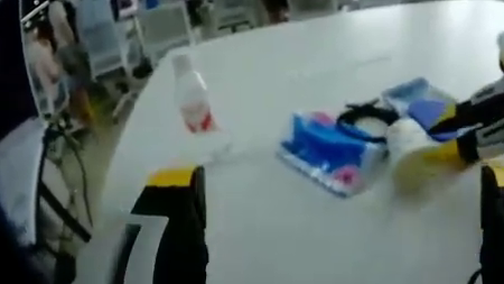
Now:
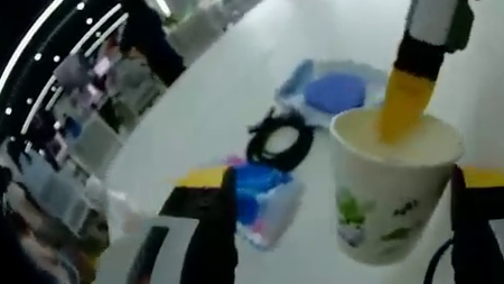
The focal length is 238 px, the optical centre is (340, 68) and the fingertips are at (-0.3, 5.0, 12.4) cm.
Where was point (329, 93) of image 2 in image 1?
[428, 114]
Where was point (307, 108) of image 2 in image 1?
[406, 115]
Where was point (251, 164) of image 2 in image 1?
[339, 130]
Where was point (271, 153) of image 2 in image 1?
[361, 132]
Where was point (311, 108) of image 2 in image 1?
[410, 118]
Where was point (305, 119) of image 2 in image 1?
[397, 122]
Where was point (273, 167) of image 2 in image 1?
[365, 141]
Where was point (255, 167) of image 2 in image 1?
[344, 135]
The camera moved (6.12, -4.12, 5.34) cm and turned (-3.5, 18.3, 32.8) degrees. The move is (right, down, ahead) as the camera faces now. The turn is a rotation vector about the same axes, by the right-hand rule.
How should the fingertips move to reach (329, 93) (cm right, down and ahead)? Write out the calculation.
In image 1: (428, 114)
Lens distortion: too large to triangulate
Estimated depth ≈ 36.2 cm
Right of the camera = (x - centre x) * depth / focal length = (329 - 340) * 36.2 / 238 = -1.7 cm
Down from the camera = (y - centre y) * depth / focal length = (93 - 68) * 36.2 / 238 = 3.8 cm
From the fingertips = (right, down, depth) - fingertips = (-1.7, 3.8, 36.2) - (-0.3, 5.0, 12.4) = (-1.4, -1.2, 23.8) cm
If I closed now, would that point be between the fingertips? no
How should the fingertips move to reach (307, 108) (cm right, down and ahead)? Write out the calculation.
In image 1: (406, 115)
Lens distortion: too large to triangulate
Estimated depth ≈ 36.4 cm
Right of the camera ≈ -5.2 cm
Down from the camera ≈ 6.2 cm
From the fingertips = (right, down, depth) - fingertips = (-5.2, 6.2, 36.4) - (-0.3, 5.0, 12.4) = (-4.9, 1.2, 24.0) cm
If I closed now, would that point be between the fingertips? no
